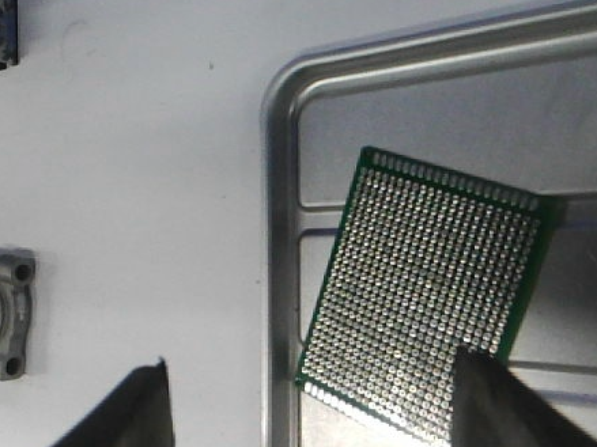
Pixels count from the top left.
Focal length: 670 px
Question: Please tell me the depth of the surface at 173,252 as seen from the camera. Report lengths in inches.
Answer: 10.0 inches

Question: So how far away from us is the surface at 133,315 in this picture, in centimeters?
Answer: 26.2 centimeters

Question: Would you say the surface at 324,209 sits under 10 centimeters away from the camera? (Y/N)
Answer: N

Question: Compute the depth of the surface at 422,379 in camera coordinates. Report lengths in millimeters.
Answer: 194 millimeters

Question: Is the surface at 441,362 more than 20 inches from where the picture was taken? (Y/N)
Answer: N

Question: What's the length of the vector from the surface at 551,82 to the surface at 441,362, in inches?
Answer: 3.2 inches

